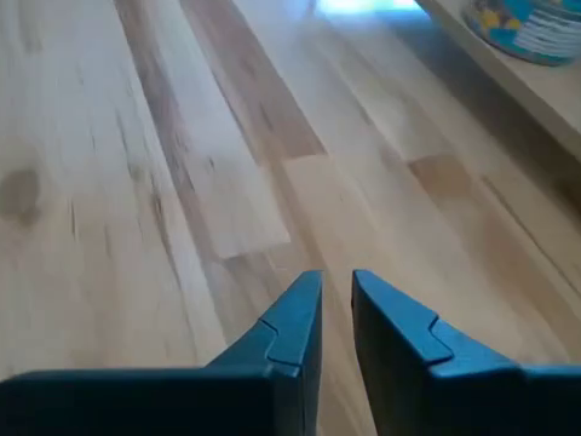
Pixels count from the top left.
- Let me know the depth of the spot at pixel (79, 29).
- approximately 10.1 inches
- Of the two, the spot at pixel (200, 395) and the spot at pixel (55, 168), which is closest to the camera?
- the spot at pixel (200, 395)
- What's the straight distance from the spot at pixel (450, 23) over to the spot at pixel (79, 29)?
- approximately 9.8 inches
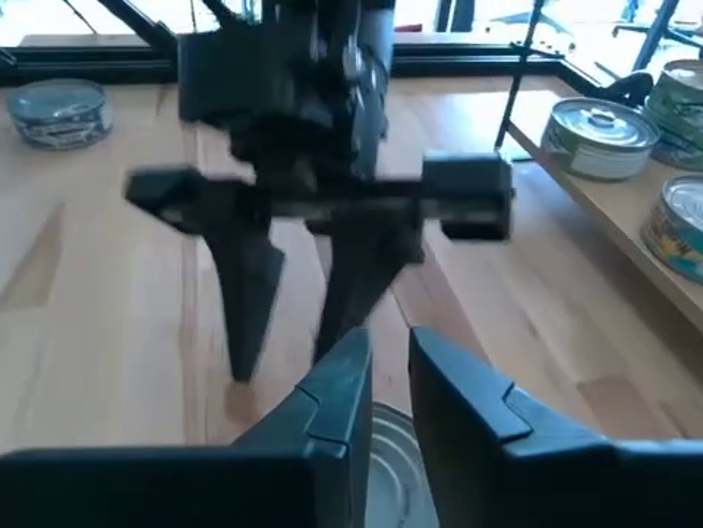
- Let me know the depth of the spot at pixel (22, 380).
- approximately 10.3 inches
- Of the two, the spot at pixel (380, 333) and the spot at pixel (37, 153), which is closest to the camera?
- the spot at pixel (380, 333)
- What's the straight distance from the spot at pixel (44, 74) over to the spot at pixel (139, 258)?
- approximately 13.3 inches
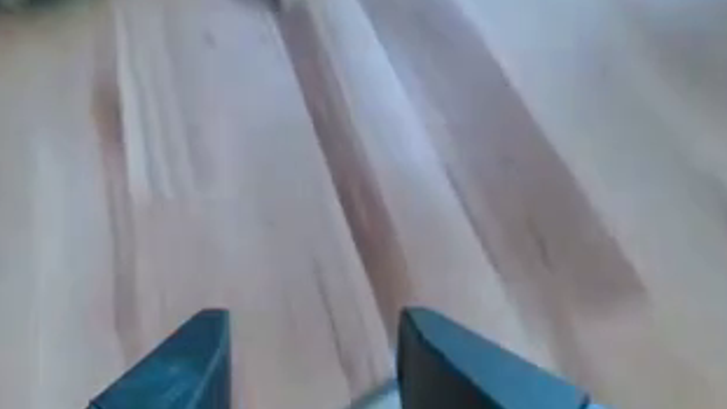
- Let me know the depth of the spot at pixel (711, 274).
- approximately 10.7 inches
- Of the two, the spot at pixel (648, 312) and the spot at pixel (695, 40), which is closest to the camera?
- the spot at pixel (648, 312)
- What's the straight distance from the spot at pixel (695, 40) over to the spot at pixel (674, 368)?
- approximately 6.2 inches
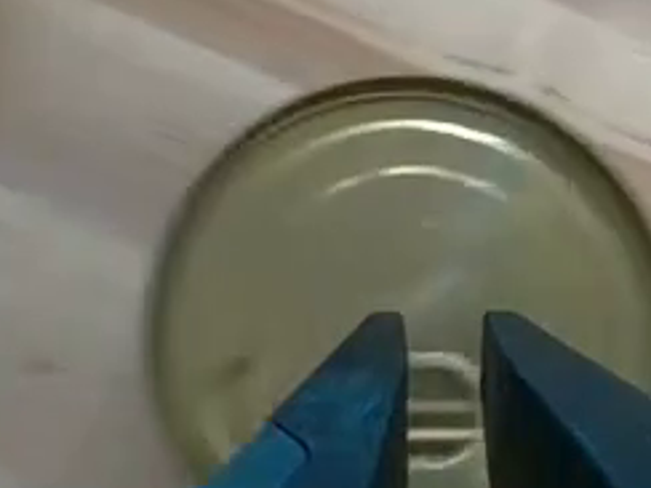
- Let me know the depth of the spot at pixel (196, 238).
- approximately 5.5 inches
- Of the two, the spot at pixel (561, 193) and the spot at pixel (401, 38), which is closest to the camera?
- the spot at pixel (561, 193)
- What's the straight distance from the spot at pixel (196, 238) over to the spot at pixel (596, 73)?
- approximately 4.0 inches
